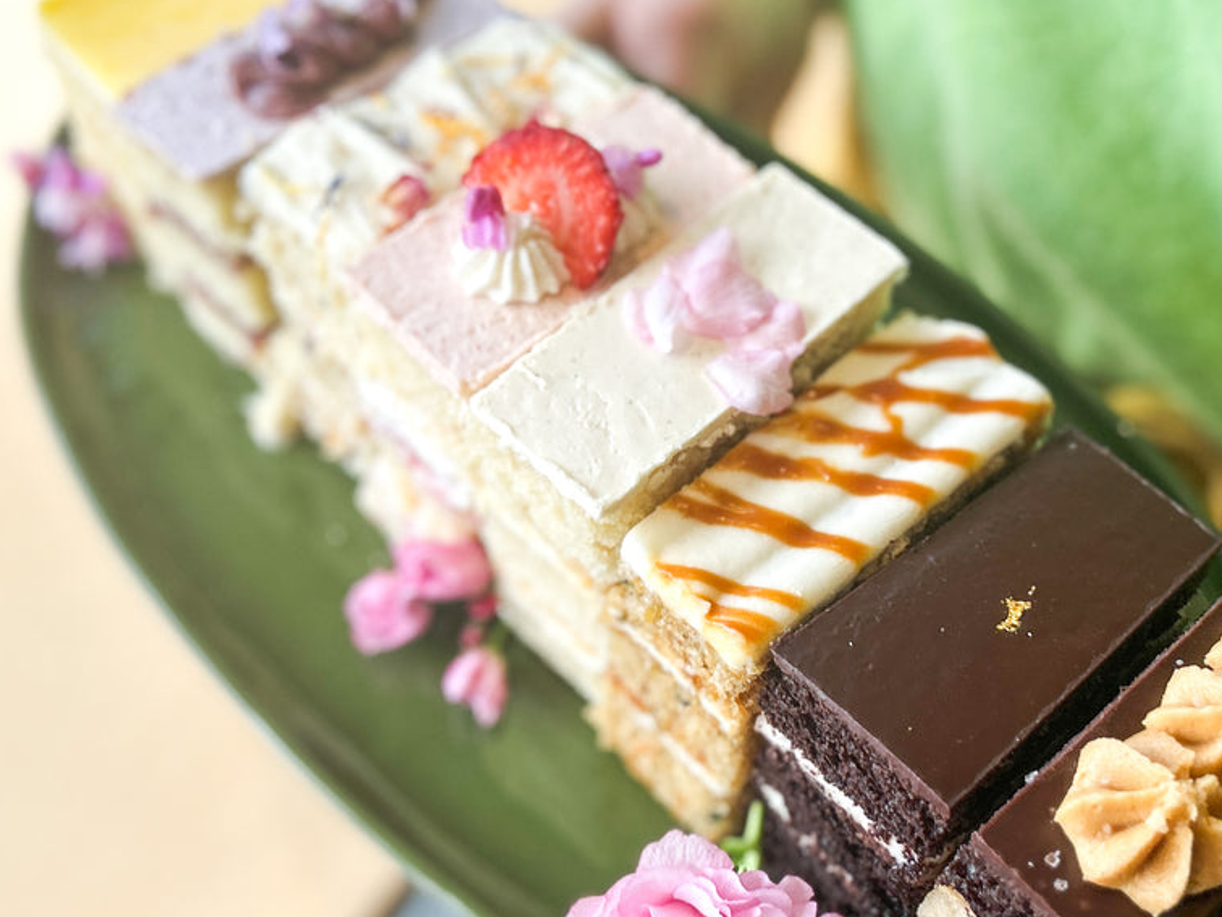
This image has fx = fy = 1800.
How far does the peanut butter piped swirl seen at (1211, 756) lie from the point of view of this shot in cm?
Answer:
29.8 cm
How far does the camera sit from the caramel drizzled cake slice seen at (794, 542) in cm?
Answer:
32.2 cm
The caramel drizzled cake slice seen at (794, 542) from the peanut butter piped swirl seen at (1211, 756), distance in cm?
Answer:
8.1 cm
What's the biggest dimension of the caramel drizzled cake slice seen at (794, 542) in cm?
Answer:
10.2 cm
